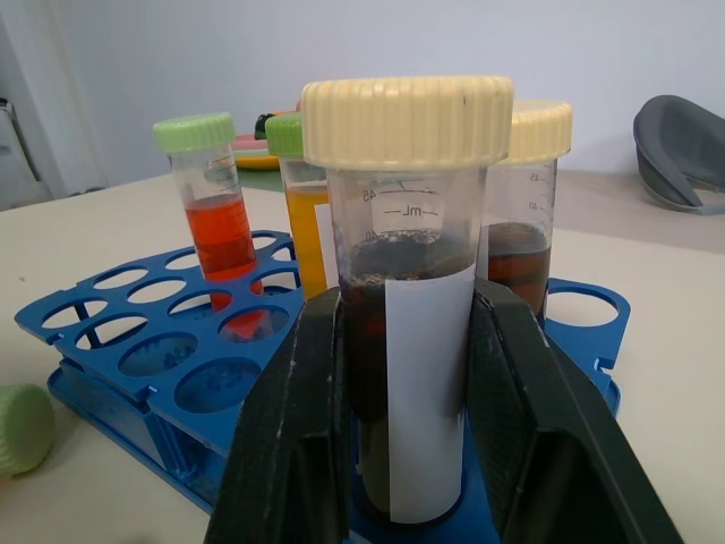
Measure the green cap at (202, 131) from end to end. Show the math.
Physical size ≈ 3.4 cm
Opposite edges: (157, 139), (234, 126)
Size in the image = √((234 − 157)² + (139 − 126)²) = 78 px
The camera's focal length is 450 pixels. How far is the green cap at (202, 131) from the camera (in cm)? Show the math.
Depth = focal length × physical size ÷ size in the image = 450 × 3.4 ÷ 78 = 19.6 cm
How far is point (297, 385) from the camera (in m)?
0.06
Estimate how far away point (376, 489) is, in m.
0.09
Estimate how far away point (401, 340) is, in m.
0.07
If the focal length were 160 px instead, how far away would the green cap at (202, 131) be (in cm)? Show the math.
Depth = focal length × physical size ÷ size in the image = 160 × 3.4 ÷ 78 = 7.0 cm
